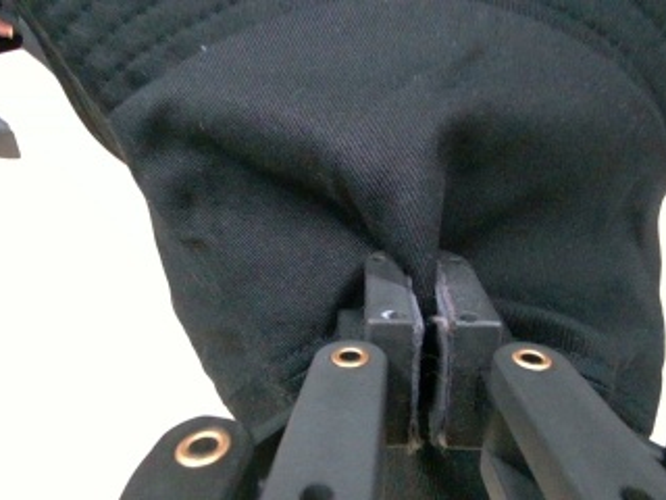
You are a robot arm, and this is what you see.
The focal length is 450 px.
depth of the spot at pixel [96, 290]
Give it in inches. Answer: I'd say 11.1 in.
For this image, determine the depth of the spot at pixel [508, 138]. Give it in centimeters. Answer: Looks like 9.6 cm.
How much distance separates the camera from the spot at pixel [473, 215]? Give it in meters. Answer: 0.105 m.
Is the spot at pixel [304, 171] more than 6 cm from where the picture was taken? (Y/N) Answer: Y
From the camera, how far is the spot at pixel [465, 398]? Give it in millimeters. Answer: Its depth is about 78 mm.
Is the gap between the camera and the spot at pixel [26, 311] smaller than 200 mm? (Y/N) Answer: N
